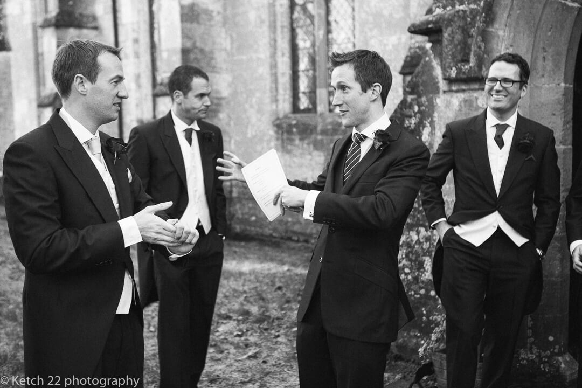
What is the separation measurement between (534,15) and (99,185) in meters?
3.34

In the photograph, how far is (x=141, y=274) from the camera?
470cm

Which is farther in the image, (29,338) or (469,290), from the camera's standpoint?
(469,290)

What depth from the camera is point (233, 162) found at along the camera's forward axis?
12.3 feet

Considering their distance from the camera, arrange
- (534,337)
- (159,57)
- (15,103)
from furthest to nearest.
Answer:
(15,103) > (159,57) > (534,337)

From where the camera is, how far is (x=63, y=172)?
2738mm

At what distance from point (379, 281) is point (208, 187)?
2.09 meters

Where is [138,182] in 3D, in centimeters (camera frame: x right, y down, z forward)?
(-84, -6, 347)

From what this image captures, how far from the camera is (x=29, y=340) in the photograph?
278cm

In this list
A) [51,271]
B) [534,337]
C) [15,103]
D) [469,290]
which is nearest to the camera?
[51,271]

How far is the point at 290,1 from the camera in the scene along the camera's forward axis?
11.1 meters

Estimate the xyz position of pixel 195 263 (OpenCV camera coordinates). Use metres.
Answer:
(-0.70, 0.51, 4.60)

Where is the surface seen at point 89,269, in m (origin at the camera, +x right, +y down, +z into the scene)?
(-0.89, 0.34, 2.80)

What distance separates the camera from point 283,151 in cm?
1108

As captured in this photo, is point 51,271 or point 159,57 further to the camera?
point 159,57

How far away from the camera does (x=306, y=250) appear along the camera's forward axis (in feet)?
33.5

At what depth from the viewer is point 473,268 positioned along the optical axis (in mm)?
3904

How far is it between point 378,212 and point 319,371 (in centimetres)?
91

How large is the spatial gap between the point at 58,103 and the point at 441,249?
483 inches

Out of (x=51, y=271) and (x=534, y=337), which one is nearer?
(x=51, y=271)

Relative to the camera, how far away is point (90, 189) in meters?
2.79

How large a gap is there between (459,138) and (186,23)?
825cm

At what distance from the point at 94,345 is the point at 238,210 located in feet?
30.0
